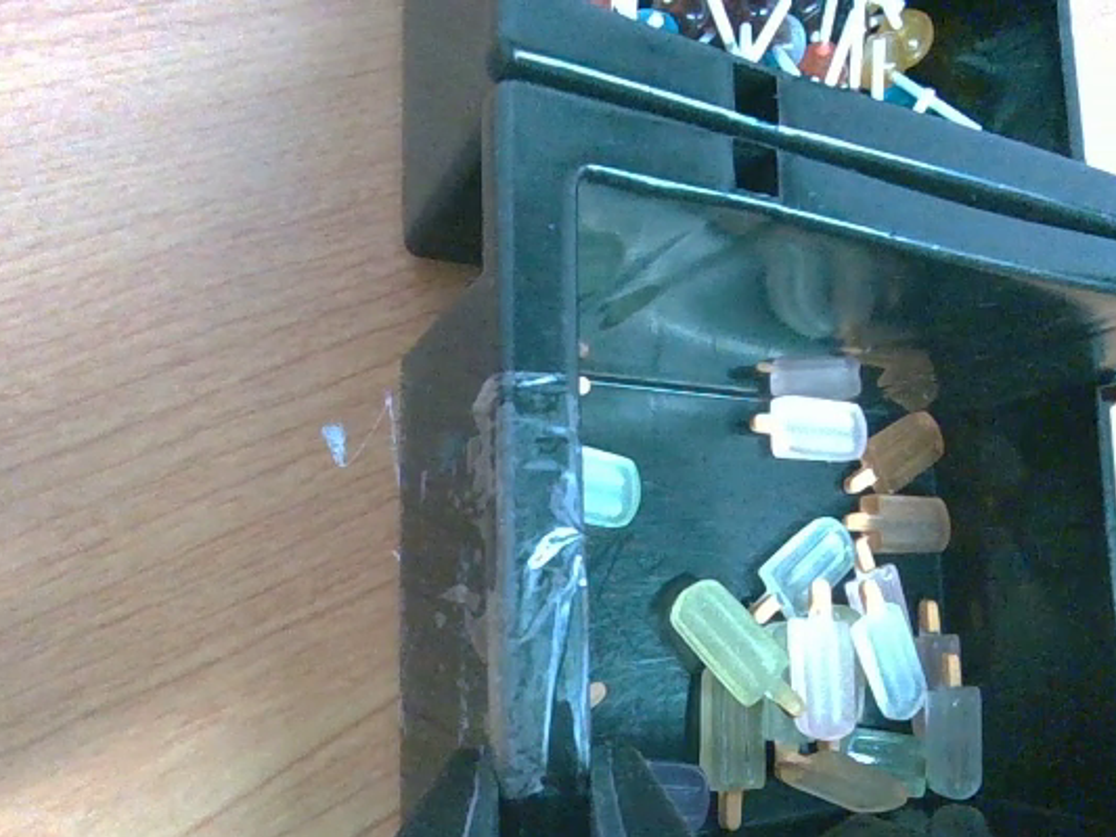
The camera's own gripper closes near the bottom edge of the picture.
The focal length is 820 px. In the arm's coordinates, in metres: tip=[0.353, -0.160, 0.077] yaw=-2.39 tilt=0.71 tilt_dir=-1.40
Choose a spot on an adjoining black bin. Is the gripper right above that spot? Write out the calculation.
Adjoining black bin: at (1001, 53)
Where the gripper would land: (546, 801)
Gap right in the image ≈ 0.149 m
Gap up in the image ≈ 0.168 m
Image right, in the arm's axes = (cos(yaw), sin(yaw)) = (cos(-2.39), sin(-2.39)) = (-0.731, -0.683)
Image up, in the arm's axes = (-sin(yaw), cos(yaw)) = (0.683, -0.731)
Move = gap right × image right + gap up × image up = 0.149 × (-0.731, -0.683) + 0.168 × (0.683, -0.731) = (0.006, -0.225) m
Target = tip + move = (0.353, -0.160) + (0.006, -0.225) = (0.359, -0.385) m
Length of the move = √(0.006² + (-0.225)²) = 0.225 m
Lined up (within 0.02 m)? 0.225 ≥ 0.02, so no
